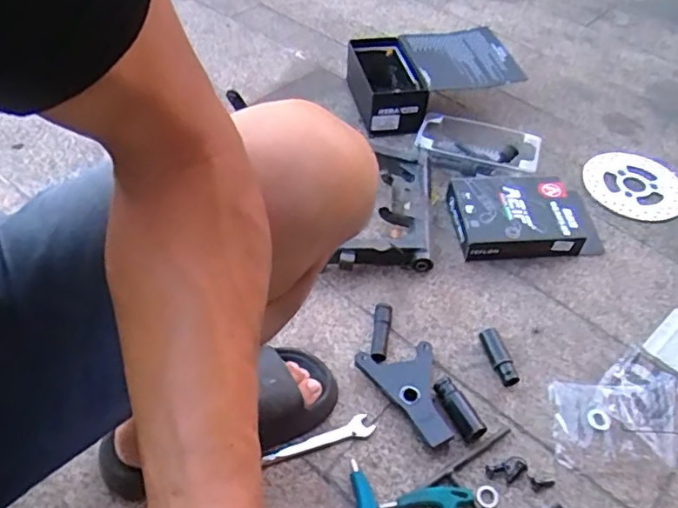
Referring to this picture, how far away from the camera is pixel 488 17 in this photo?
1.322 metres

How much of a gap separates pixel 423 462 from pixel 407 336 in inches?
6.67

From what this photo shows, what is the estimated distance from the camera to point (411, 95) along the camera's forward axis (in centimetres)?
99.3

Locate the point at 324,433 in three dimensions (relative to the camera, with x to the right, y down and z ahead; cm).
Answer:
(-1.6, 20.6, 67.2)

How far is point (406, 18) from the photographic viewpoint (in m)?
1.296

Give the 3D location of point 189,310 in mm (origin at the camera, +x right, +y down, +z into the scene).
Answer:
(-73, 28, 293)

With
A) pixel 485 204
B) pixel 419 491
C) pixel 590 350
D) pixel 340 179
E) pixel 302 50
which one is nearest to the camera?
pixel 340 179

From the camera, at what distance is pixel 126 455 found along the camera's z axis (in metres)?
0.615

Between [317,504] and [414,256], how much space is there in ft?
1.163

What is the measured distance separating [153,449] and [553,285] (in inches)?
26.48

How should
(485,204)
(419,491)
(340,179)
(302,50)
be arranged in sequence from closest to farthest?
1. (340,179)
2. (419,491)
3. (485,204)
4. (302,50)

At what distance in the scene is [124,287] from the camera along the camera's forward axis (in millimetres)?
311

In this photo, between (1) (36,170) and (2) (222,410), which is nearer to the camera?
(2) (222,410)

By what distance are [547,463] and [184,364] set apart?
0.514 meters

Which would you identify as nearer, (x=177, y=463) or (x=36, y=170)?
(x=177, y=463)

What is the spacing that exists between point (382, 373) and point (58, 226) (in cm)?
43.8

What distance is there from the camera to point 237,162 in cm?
30.8

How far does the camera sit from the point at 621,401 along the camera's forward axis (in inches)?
27.39

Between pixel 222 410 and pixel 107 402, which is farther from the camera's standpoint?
pixel 107 402

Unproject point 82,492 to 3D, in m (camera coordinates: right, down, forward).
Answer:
(-0.268, 0.250, 0.632)

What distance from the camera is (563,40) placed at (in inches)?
49.88

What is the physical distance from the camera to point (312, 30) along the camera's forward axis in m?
1.245

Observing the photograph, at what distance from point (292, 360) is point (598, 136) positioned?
732 millimetres
